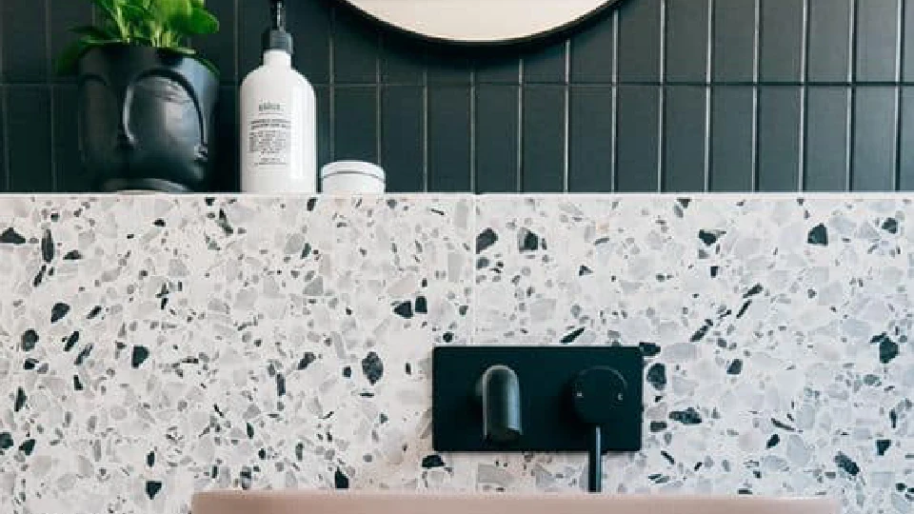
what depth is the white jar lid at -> 1.28 m
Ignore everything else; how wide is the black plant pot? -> 0.14 m
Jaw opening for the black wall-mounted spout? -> 0.03 m
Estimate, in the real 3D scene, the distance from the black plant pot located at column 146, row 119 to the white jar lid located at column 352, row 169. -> 0.20 m
